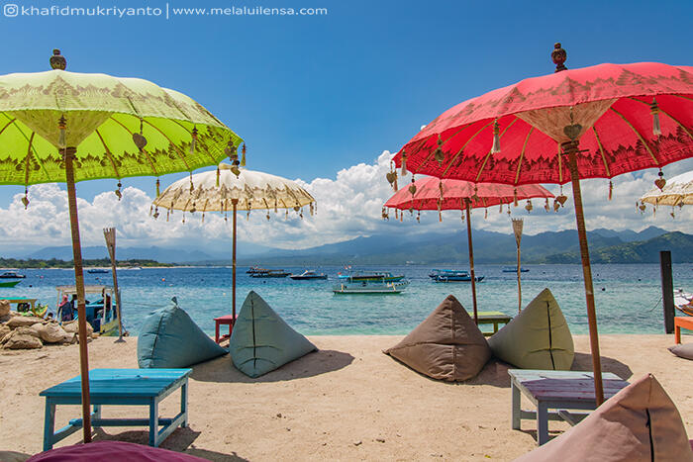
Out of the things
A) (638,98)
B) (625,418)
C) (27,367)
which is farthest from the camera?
(27,367)

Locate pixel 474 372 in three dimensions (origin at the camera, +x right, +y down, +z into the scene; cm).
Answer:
(165, 182, 489)

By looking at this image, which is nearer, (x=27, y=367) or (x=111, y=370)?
(x=111, y=370)

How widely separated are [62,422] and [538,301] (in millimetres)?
5629

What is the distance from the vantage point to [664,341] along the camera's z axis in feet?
22.6

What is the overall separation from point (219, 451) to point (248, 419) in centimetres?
65

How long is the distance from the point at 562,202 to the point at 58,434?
19.8ft

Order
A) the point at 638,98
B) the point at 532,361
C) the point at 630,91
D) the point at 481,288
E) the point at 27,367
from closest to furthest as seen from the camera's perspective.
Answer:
the point at 630,91 < the point at 638,98 < the point at 532,361 < the point at 27,367 < the point at 481,288

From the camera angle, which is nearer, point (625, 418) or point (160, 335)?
point (625, 418)

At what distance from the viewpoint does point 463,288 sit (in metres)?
42.9

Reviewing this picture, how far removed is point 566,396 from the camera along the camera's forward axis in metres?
2.86

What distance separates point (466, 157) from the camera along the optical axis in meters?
4.63

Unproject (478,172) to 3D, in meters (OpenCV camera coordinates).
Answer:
(1.67, -0.74, 4.81)

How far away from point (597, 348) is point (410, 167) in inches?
96.8

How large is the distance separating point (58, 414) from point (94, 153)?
2803 mm

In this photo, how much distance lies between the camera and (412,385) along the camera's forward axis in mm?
4773

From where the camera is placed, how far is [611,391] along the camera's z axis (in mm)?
2896

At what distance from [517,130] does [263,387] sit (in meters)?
4.36

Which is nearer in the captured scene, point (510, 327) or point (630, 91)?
point (630, 91)

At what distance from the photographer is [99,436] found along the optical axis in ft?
11.4

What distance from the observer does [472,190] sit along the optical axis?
663 centimetres

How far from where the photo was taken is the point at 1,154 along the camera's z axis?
12.0ft

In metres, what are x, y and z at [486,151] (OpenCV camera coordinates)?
(1.70, -0.96, 4.61)
